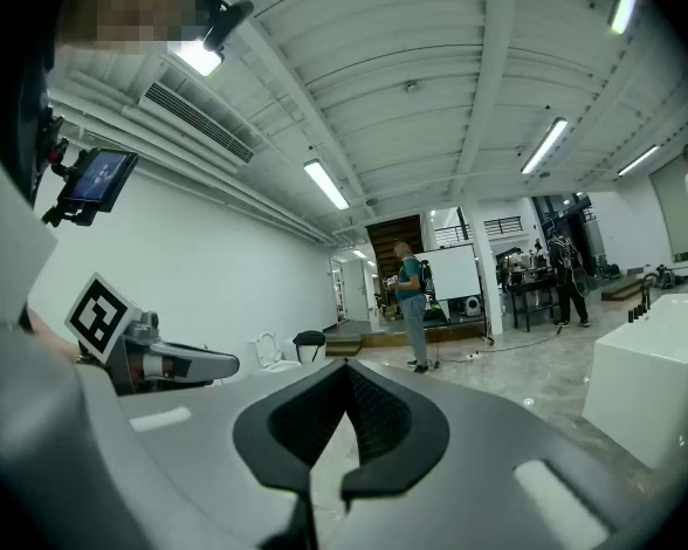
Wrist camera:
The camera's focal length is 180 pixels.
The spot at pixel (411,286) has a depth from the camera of 185 centimeters.
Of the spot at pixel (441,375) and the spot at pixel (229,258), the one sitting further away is the spot at pixel (229,258).
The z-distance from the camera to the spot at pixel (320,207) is 321 centimeters.
